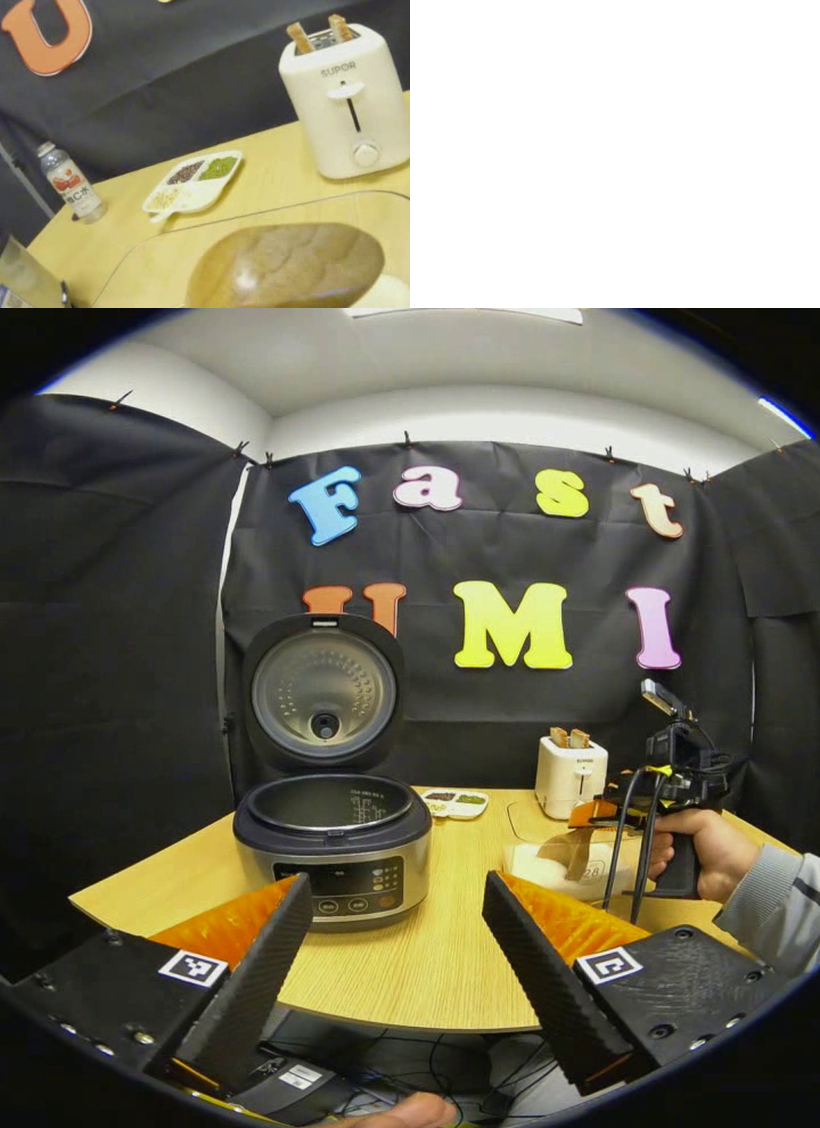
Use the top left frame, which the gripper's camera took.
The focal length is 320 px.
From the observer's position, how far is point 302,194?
389 mm

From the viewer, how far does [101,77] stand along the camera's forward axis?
2.424 ft

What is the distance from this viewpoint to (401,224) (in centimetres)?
25.3

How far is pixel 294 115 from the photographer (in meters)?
0.68

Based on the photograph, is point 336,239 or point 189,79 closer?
point 336,239

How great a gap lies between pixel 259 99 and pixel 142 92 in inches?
10.93

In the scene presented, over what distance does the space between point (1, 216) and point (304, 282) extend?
120.4cm

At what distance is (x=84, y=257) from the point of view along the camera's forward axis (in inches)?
19.45

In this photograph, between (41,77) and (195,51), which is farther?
(41,77)

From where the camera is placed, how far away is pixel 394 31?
51.3 cm

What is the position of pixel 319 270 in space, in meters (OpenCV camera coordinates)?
(0.026, 0.029, 0.063)

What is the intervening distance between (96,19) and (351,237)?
789mm

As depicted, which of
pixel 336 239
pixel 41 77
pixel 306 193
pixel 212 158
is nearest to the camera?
pixel 336 239

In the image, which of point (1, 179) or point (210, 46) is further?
point (1, 179)

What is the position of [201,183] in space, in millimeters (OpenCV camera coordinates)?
(-7, 56, 535)

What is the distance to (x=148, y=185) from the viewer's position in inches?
26.22

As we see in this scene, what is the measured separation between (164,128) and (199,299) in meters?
0.71

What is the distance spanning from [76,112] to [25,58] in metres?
0.25

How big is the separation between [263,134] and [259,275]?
58.7cm

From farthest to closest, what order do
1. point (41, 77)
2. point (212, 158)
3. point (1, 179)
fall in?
point (1, 179), point (41, 77), point (212, 158)

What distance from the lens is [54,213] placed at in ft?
3.21

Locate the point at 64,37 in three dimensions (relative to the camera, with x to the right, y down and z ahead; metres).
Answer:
(-0.368, -0.350, 0.715)

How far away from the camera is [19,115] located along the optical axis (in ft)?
2.69
